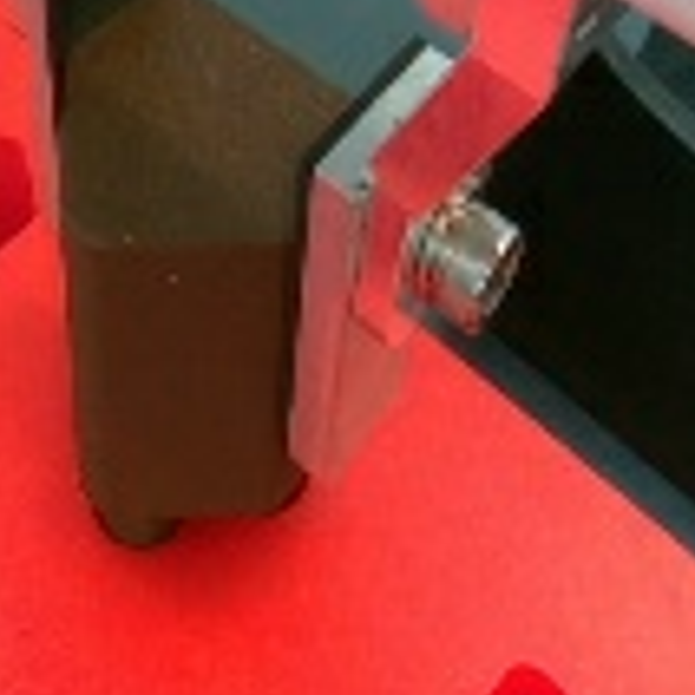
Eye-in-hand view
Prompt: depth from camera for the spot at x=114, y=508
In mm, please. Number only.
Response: 140

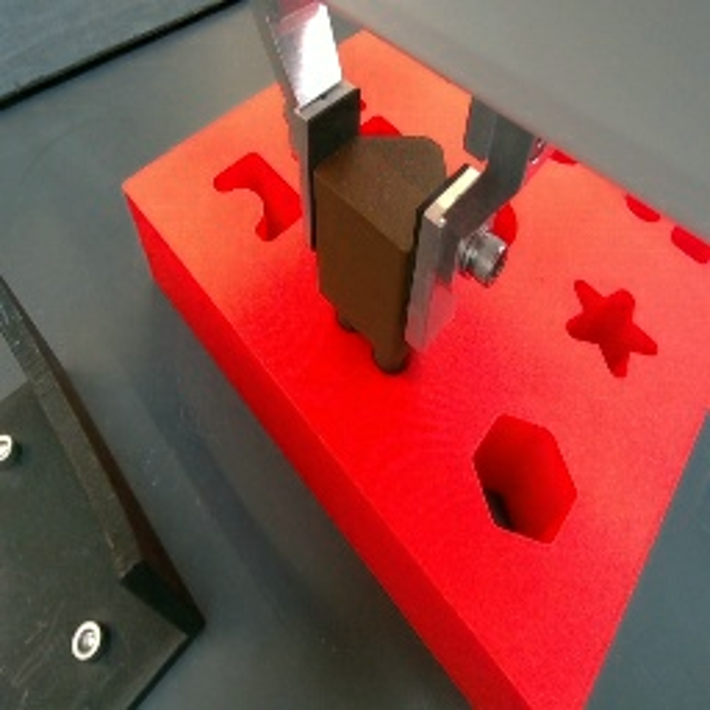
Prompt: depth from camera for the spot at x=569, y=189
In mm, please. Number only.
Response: 207

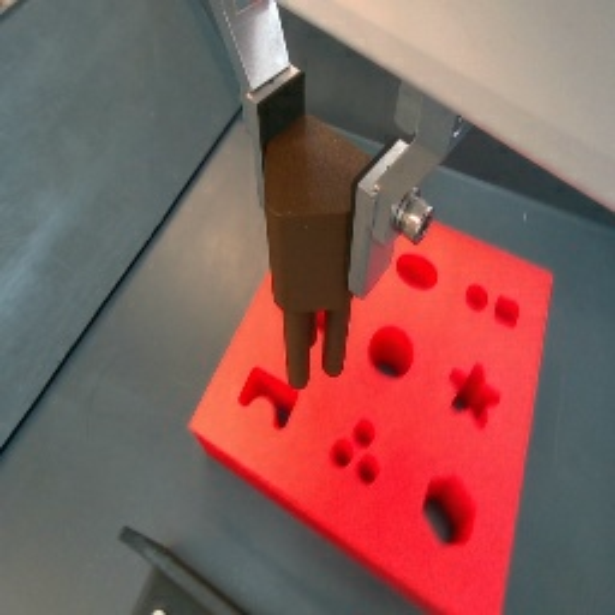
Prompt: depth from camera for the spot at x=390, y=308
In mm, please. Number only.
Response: 319

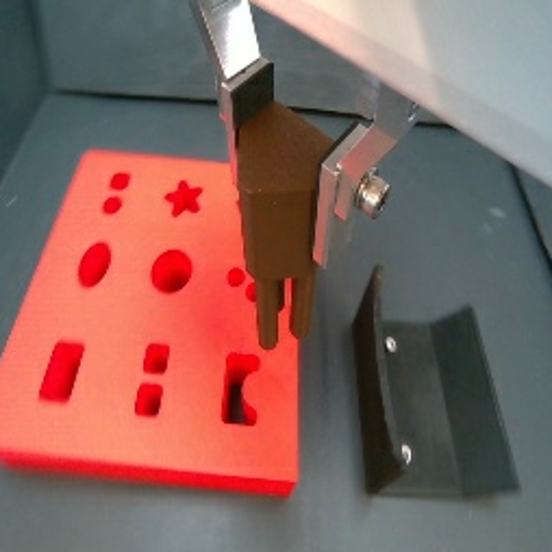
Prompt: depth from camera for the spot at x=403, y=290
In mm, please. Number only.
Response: 363

